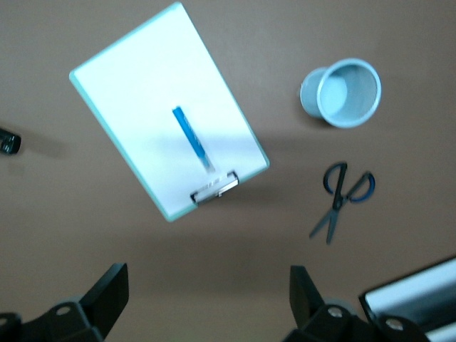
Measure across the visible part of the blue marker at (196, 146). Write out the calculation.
Physical size ≈ 12.7 cm
Endpoints: (175, 107), (210, 171)
Apparent size = √((210 - 175)² + (171 - 107)²) = 73 px
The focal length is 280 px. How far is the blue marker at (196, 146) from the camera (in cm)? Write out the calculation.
Depth = focal length × physical size / apparent size = 280 × 12.7 / 73 = 48.7 cm
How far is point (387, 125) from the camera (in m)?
0.487
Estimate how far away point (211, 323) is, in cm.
58.9
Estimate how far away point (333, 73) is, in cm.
45.1
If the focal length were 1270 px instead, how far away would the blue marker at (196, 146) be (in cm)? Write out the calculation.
Depth = focal length × physical size / apparent size = 1270 × 12.7 / 73 = 220.9 cm
